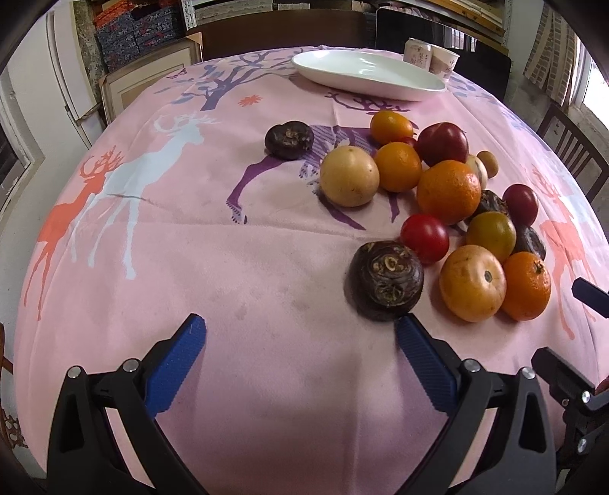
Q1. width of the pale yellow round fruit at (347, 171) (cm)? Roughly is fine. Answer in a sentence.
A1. The width of the pale yellow round fruit at (347, 171) is 4 cm.

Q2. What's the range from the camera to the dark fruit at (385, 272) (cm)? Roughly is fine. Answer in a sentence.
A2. Along the camera's viewing axis, the dark fruit at (385, 272) is 10 cm out.

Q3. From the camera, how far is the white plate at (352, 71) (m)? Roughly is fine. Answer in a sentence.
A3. The distance from the camera to the white plate at (352, 71) is 0.32 m.

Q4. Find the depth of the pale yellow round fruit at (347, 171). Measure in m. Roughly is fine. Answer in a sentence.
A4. In this image, the depth of the pale yellow round fruit at (347, 171) is roughly 0.13 m.

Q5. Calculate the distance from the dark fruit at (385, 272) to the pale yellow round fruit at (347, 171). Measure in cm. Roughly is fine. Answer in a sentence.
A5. The distance separating the dark fruit at (385, 272) and the pale yellow round fruit at (347, 171) is roughly 6 cm.

